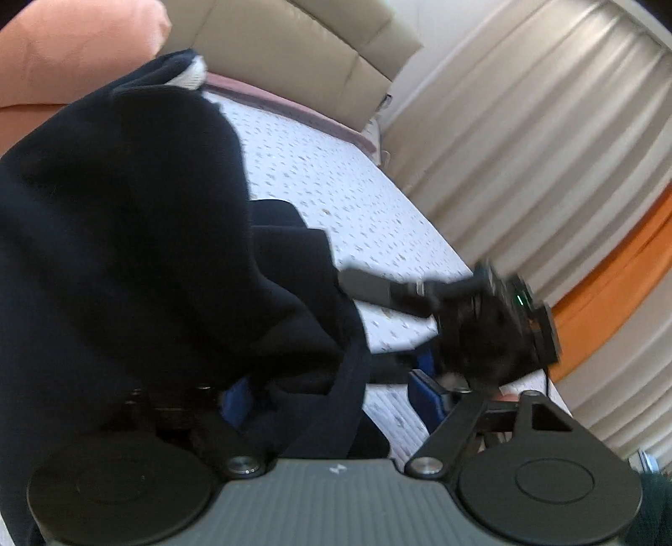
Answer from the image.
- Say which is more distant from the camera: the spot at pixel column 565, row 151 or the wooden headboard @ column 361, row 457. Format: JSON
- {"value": null}
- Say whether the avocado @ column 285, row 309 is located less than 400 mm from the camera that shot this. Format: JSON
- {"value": null}
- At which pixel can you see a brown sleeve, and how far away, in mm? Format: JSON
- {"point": null, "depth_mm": null}
